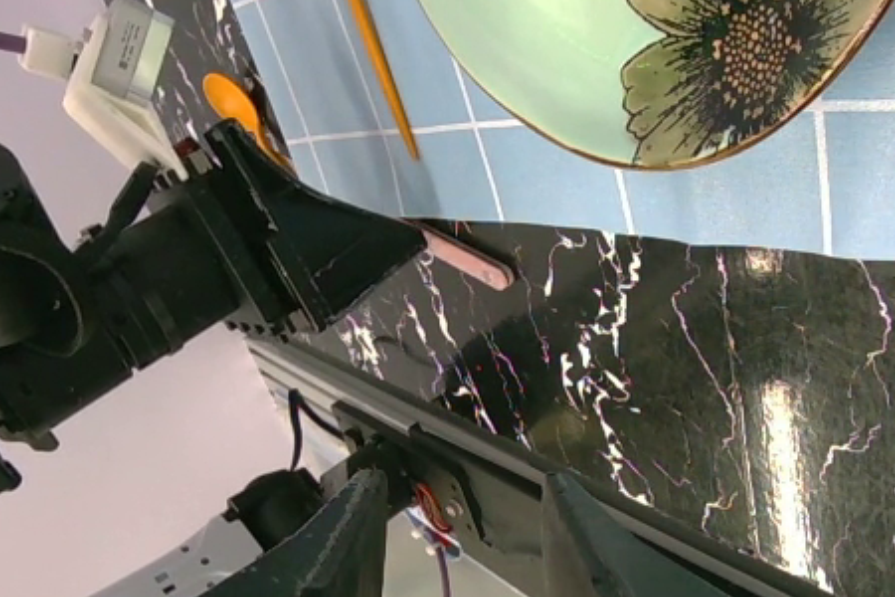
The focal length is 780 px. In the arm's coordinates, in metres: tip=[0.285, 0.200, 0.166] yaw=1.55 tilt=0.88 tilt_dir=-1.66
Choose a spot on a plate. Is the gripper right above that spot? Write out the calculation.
Plate: at (651, 28)
Spot straight below the gripper: (887, 189)
Error right in the picture ~ -0.081 m
Error up in the picture ~ 0.021 m
Picture right, in the arm's axes = (cos(yaw), sin(yaw)) = (cos(1.55), sin(1.55)) = (0.021, 1.000)
Picture up, in the arm's axes = (-sin(yaw), cos(yaw)) = (-1.000, 0.021)
Move = error right * picture right + error up * picture up = -0.081 * (0.021, 1.000) + 0.021 * (-1.000, 0.021) = (-0.023, -0.081) m
New position = tip + move = (0.285, 0.200) + (-0.023, -0.081) = (0.262, 0.119) m
Length of the move = sqrt((-0.023)**2 + (-0.081)**2) = 0.084 m
Lined up (within 0.02 m)? 0.084 >= 0.02, so no
